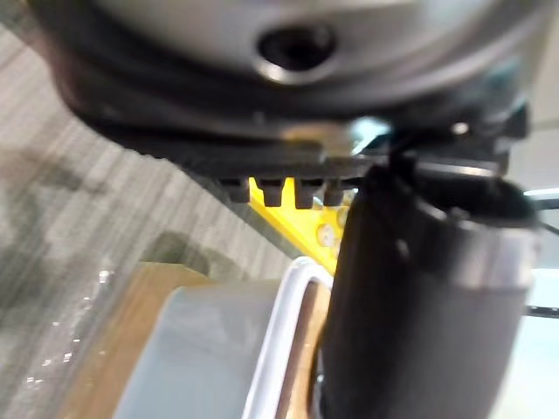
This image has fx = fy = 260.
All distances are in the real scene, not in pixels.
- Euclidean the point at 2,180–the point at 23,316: 27 centimetres
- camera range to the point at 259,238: 112 centimetres
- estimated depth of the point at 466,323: 5 centimetres
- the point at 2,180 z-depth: 49 centimetres
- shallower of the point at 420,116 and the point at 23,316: the point at 420,116
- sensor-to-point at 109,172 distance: 64 centimetres
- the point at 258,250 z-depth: 111 centimetres
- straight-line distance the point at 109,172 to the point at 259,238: 60 centimetres
